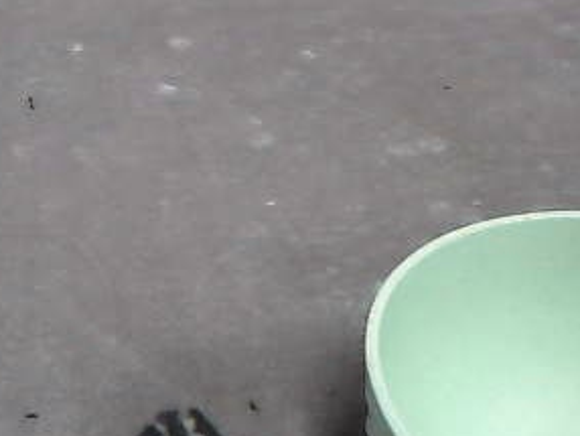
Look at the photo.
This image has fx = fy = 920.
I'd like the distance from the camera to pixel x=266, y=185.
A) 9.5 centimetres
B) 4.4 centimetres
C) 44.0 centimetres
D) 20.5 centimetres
C
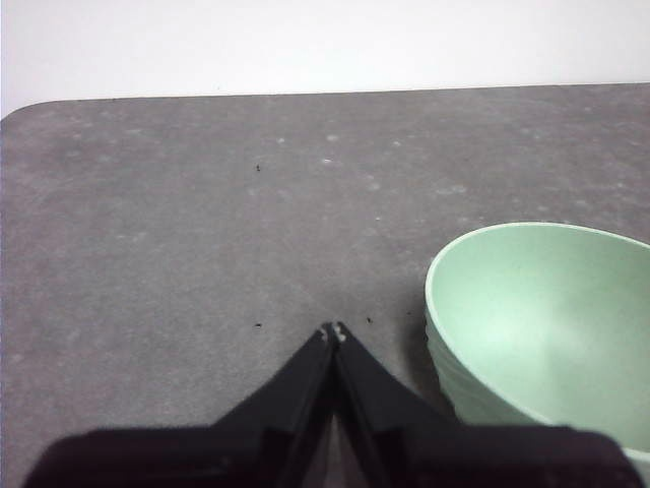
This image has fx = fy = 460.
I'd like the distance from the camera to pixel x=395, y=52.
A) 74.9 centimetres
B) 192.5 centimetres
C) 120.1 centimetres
A
